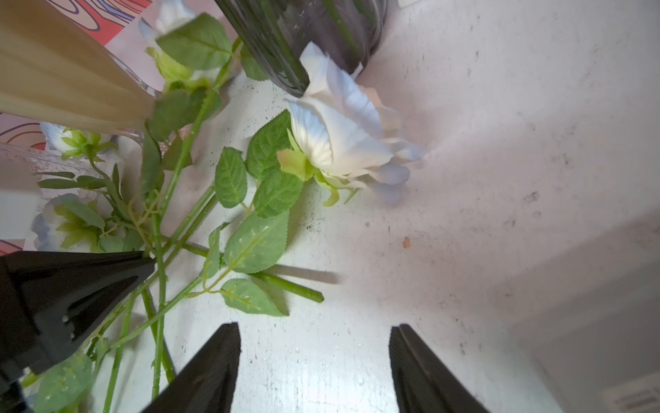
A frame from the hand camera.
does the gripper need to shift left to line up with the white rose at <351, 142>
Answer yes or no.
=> no
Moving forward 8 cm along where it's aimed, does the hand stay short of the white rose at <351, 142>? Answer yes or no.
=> no
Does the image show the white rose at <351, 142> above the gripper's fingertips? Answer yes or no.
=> yes
